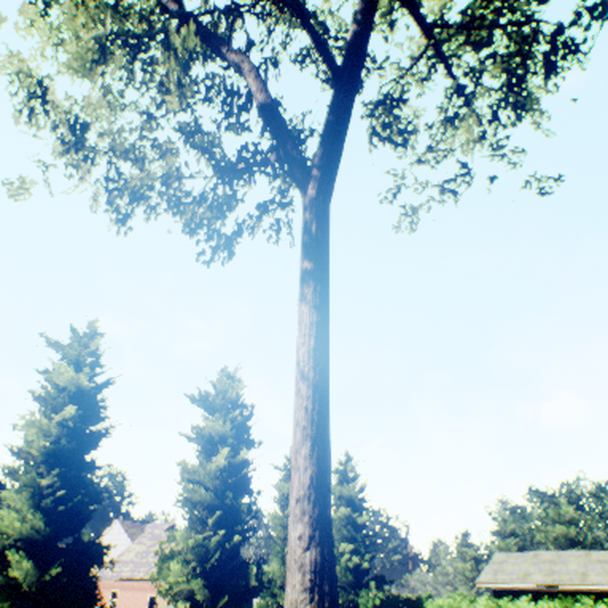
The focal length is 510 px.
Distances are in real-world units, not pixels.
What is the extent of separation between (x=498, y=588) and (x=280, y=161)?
31398mm

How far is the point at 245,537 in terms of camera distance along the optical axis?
24.1 metres

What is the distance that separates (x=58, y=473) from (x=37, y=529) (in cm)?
195

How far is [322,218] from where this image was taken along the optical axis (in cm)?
898

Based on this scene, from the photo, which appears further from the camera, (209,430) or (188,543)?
(209,430)

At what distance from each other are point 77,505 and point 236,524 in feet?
30.6

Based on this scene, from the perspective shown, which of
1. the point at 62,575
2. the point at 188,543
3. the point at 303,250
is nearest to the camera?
the point at 303,250

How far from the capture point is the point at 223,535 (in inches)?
935

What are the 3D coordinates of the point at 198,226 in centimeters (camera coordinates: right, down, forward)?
(-240, -167, 1121)

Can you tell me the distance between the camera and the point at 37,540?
16.1m

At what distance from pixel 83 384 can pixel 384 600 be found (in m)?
23.7

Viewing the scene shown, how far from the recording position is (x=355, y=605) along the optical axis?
112ft

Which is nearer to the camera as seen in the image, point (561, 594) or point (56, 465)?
point (56, 465)

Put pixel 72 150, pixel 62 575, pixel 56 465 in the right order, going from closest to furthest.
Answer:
pixel 72 150, pixel 62 575, pixel 56 465

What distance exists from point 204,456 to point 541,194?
1914cm

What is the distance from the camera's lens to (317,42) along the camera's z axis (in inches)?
378

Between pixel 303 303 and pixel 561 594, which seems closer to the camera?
pixel 303 303

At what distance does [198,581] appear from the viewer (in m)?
22.7

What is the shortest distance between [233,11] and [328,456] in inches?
431

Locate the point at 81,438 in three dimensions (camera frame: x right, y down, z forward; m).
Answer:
(-8.92, 5.40, 19.17)

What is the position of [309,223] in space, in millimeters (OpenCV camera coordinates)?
(36, -1347, 8916)

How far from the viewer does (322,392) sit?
7528 mm

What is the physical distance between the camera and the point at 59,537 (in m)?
16.6
